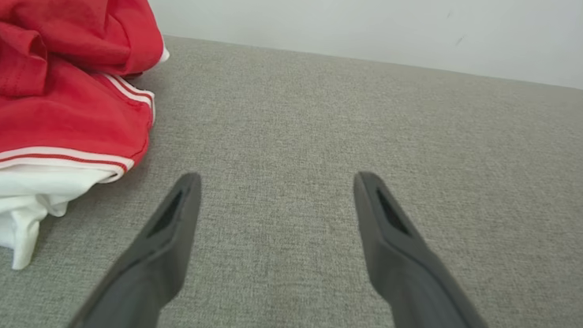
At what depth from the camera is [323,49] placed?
1.996 ft

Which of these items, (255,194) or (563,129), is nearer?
(255,194)

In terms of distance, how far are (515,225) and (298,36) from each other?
44.8 centimetres

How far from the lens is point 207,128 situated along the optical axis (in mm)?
265

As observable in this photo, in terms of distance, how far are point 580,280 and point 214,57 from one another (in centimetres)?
33.0

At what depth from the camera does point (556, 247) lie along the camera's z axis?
0.227 meters

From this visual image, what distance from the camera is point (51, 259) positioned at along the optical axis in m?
0.176

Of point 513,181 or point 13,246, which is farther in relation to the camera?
point 513,181

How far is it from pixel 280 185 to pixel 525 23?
0.567 metres

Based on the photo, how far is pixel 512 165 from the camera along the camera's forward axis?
28.0cm

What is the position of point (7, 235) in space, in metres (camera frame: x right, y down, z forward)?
(-0.133, 0.034, 0.171)

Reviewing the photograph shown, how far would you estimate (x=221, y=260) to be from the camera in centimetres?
18.9

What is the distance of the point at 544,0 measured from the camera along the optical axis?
1.886 ft

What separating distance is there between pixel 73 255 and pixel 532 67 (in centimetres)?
70.8

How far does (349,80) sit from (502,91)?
17.2cm

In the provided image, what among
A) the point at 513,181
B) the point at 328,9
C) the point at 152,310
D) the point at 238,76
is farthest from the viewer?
the point at 328,9

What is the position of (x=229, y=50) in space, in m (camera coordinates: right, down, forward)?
(-0.067, -0.122, 0.405)

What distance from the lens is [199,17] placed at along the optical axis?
0.571m

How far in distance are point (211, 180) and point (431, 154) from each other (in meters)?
0.154

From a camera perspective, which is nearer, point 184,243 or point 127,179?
point 184,243

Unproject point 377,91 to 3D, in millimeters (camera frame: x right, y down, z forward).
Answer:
(77, -66, 350)

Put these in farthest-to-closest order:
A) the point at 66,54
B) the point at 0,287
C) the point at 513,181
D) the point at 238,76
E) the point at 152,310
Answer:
the point at 238,76 > the point at 513,181 > the point at 66,54 > the point at 0,287 > the point at 152,310

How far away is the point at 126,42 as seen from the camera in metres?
0.245
